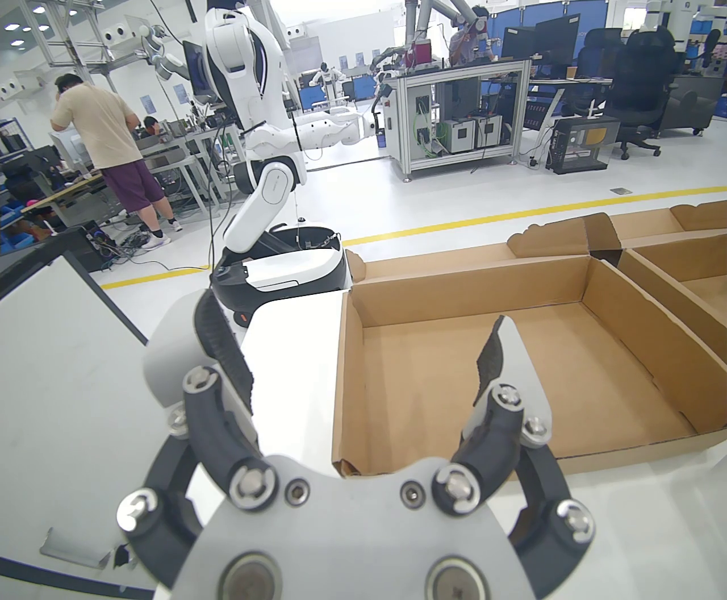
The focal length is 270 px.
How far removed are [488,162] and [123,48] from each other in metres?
4.384

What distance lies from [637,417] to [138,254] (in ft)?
11.447

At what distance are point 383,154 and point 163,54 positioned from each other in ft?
8.619

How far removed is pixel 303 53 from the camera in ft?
13.559

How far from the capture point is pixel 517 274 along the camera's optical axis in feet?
1.144

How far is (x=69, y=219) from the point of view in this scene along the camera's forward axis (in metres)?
2.621

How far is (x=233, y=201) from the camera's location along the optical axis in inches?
129.02

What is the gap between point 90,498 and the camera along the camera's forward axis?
33.8 cm

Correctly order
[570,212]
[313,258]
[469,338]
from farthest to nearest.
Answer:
[570,212]
[313,258]
[469,338]

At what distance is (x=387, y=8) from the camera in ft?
12.564

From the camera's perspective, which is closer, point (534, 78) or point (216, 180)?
point (534, 78)

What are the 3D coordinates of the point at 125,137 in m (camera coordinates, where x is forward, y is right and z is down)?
(2.118, -1.908, -1.391)

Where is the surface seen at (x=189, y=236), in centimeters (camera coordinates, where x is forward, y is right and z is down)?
(273.5, -168.8, -69.0)

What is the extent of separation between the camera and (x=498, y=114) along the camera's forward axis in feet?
8.780

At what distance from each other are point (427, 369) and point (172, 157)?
3.795 meters

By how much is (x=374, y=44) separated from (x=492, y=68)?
270.4cm

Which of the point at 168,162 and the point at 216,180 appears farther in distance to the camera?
the point at 216,180

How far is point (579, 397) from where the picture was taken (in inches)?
10.22

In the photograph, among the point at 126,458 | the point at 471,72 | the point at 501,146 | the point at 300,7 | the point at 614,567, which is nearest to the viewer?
the point at 614,567

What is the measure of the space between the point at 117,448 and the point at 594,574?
59.5 centimetres

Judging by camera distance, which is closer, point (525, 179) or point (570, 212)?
point (570, 212)

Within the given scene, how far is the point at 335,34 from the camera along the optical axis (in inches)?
156.33

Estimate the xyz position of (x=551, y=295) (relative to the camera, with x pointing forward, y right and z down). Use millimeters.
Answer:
(355, 266, -11)
